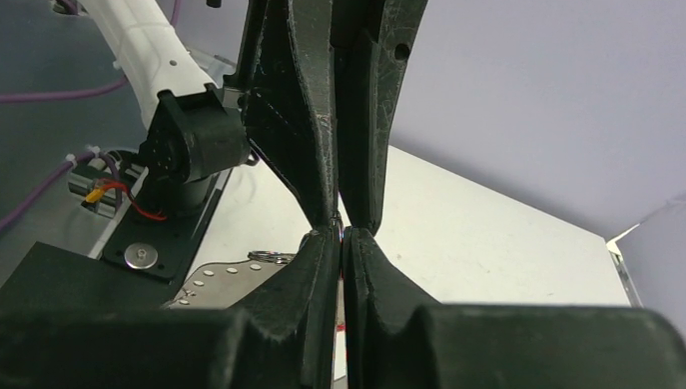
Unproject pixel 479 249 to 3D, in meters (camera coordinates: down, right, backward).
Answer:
(0.084, 0.209, -0.661)

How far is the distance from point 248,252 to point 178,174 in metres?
0.133

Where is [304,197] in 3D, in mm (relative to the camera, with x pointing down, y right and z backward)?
(1, -16, -179)

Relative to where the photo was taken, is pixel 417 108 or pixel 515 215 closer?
pixel 417 108

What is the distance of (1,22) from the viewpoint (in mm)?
538

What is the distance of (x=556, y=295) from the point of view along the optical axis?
0.672 metres

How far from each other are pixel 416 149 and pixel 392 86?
1.960 ft

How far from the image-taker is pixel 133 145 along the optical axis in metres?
0.508

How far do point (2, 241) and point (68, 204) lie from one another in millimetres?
63

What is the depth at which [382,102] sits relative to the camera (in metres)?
0.176

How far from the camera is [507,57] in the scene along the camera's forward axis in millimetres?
622

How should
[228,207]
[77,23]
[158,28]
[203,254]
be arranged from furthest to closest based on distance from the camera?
[77,23] > [228,207] > [203,254] > [158,28]

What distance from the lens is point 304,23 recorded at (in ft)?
0.532

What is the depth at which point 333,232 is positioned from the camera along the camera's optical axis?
14.8cm

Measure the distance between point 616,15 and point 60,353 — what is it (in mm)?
698

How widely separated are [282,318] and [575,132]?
746mm

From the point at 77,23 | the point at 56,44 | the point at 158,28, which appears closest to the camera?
the point at 158,28

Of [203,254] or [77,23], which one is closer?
[203,254]

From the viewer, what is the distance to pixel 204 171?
0.390 metres

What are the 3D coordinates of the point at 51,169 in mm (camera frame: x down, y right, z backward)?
(-26, -299, -444)

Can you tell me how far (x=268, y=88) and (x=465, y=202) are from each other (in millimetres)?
587

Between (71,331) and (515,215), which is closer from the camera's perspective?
(71,331)

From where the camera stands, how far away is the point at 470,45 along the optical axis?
616 millimetres
